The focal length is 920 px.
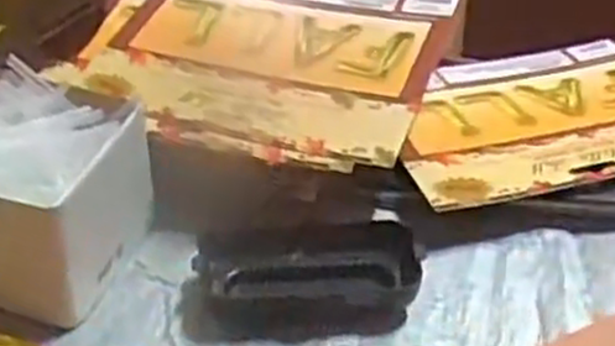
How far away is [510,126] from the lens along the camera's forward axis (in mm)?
558

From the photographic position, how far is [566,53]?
634mm

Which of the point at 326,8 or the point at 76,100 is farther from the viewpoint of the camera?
the point at 326,8

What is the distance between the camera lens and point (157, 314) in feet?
1.50

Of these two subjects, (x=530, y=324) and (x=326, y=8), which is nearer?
(x=530, y=324)

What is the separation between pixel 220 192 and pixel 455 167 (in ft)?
0.44

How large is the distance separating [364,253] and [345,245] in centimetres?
1.1

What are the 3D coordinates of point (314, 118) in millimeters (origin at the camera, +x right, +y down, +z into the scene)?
(4, -30, 498)

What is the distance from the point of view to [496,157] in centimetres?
52.4

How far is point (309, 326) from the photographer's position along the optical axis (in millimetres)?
449

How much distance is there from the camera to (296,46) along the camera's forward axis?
0.55 meters

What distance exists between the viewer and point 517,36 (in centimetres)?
144.7

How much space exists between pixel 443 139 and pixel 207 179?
0.474 feet

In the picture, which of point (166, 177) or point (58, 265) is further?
point (166, 177)

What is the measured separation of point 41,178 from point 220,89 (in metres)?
0.13

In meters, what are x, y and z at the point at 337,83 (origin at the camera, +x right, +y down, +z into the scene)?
(0.017, -0.051, 0.519)

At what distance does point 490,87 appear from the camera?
0.60 metres

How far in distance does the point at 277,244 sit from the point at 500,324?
0.397 ft

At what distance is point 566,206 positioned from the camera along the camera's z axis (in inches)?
19.69

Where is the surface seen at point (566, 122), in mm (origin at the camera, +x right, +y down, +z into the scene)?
(154, -30, 549)

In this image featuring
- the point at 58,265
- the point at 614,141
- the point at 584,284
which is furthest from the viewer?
the point at 614,141

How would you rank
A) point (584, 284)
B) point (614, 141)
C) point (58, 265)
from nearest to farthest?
point (58, 265) < point (584, 284) < point (614, 141)

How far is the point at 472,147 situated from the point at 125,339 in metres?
0.23
